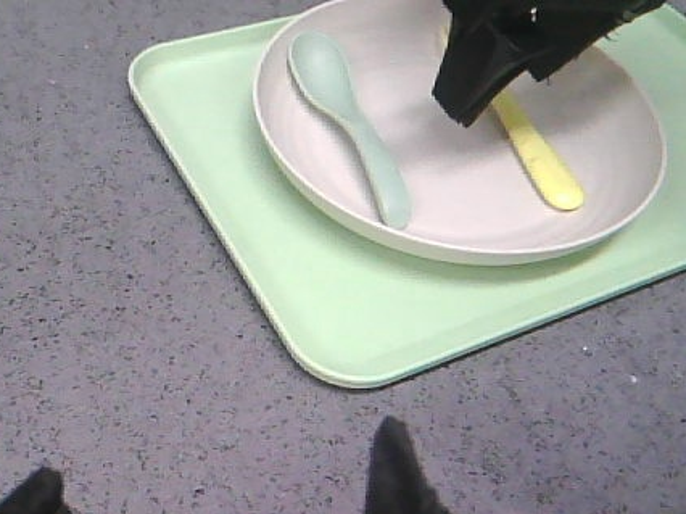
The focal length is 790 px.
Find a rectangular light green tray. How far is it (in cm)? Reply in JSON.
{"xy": [366, 315], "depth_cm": 37.9}
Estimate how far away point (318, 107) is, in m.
0.451
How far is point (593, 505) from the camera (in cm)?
32.9
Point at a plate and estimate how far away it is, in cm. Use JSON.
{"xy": [480, 213], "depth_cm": 42.2}
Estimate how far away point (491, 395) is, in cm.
35.9
